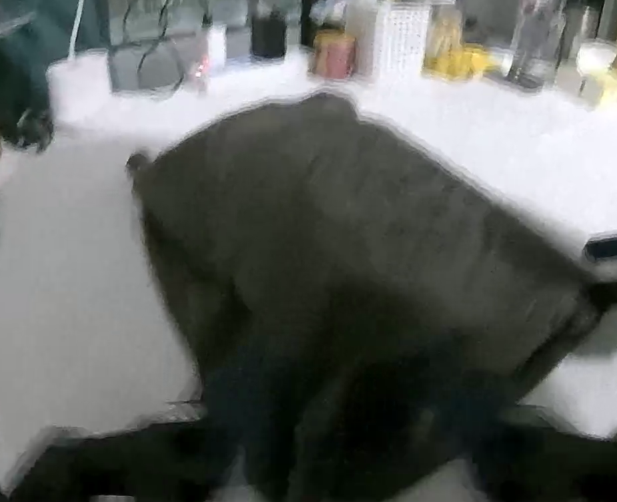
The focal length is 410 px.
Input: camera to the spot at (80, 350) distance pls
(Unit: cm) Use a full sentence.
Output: The estimated depth of the spot at (80, 350) from the camera is 19.7 cm.
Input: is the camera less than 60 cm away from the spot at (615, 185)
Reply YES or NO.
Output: YES
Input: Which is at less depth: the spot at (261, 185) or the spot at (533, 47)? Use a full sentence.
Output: Of the spot at (261, 185) and the spot at (533, 47), the shallower in depth is the spot at (261, 185).
